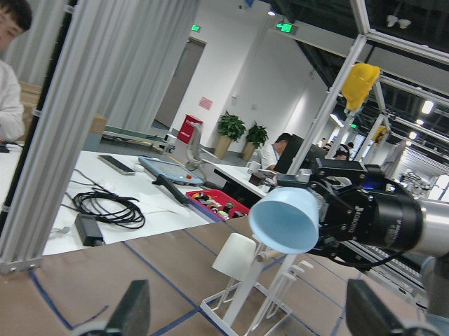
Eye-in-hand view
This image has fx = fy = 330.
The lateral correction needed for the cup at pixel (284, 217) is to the right.
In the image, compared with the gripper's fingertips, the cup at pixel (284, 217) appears higher.
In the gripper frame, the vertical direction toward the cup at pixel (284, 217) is down.
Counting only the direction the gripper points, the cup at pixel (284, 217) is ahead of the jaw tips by 10.6 inches.
